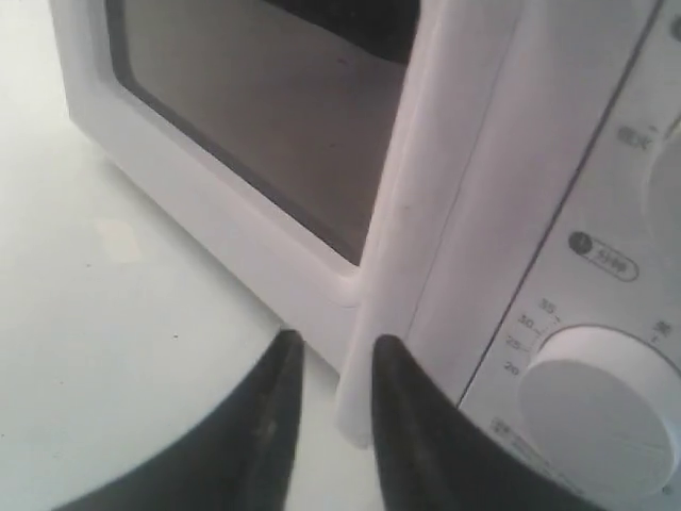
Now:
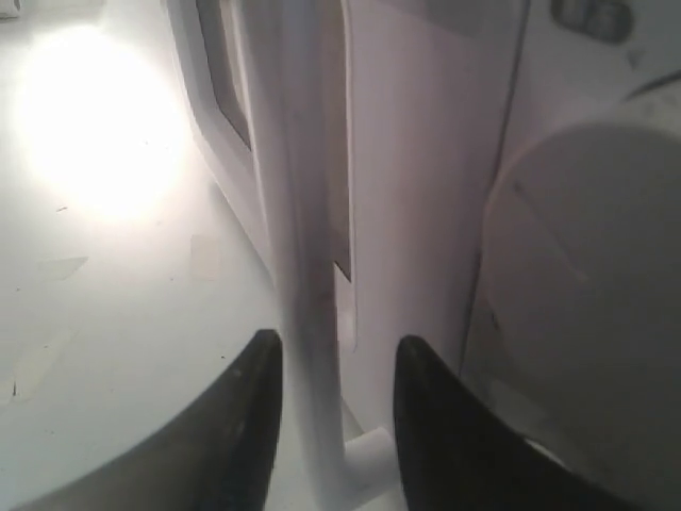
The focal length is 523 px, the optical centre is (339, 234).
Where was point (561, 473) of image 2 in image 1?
on the gripper
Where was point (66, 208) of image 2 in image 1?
out of view
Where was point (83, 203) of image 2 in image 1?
out of view
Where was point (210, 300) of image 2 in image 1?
[141, 278]
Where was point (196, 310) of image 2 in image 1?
[130, 288]
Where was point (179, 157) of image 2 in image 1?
[40, 135]
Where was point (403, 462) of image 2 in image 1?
on the gripper
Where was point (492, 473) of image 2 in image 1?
on the gripper
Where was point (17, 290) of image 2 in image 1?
out of view
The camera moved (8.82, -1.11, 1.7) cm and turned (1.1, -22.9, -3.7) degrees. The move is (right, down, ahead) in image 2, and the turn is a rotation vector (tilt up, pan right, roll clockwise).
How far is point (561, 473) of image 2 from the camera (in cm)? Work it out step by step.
Match in image 1: it moves with the camera, so can't triangulate
Depth ≈ 6.9 cm
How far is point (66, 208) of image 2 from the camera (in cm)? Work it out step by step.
Match in image 1: out of view, so can't triangulate
Depth ≈ 38.9 cm
